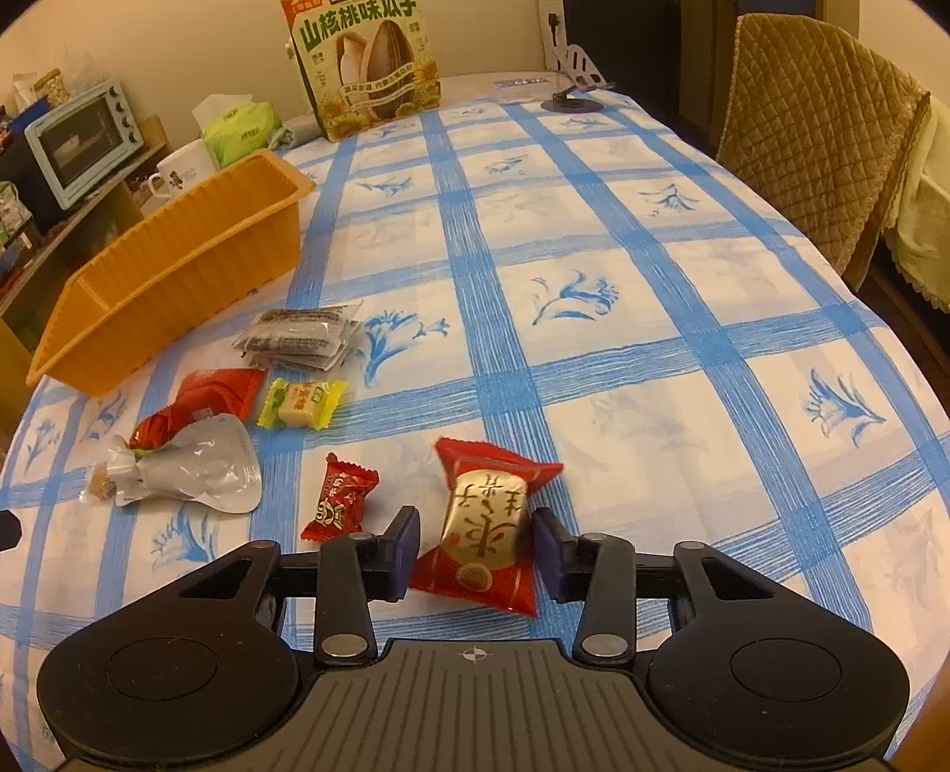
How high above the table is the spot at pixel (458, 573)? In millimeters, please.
35 millimetres

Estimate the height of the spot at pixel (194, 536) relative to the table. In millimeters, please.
0 millimetres

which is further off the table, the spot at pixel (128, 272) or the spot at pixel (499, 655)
the spot at pixel (499, 655)

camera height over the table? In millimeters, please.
168 millimetres

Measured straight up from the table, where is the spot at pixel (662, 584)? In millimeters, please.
77 millimetres

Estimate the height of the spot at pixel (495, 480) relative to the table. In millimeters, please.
44 millimetres

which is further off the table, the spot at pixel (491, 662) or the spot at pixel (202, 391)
the spot at pixel (491, 662)

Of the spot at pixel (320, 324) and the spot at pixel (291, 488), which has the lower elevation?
the spot at pixel (291, 488)

